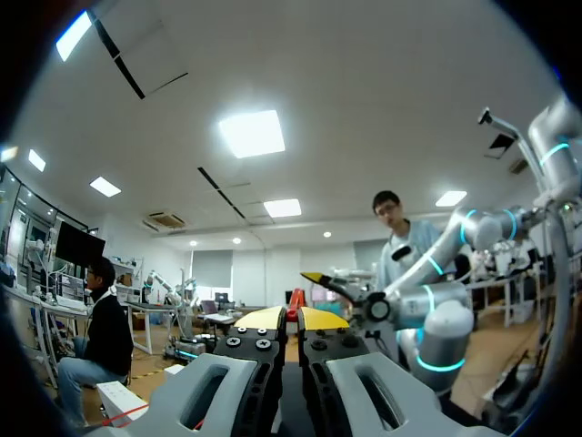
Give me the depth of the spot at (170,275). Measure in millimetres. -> 4794 millimetres, roughly.
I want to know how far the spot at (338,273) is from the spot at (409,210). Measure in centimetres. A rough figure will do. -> Close to 299 centimetres.
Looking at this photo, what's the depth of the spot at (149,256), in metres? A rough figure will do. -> Close to 4.17 metres.
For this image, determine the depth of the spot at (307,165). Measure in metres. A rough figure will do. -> It's 2.43 metres away.
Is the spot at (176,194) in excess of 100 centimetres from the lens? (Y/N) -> Y.
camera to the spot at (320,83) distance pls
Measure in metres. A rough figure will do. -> That's 1.32 metres.
